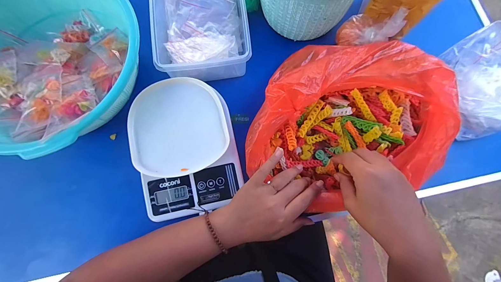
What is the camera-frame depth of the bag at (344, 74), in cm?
33.7
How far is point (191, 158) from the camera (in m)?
0.333
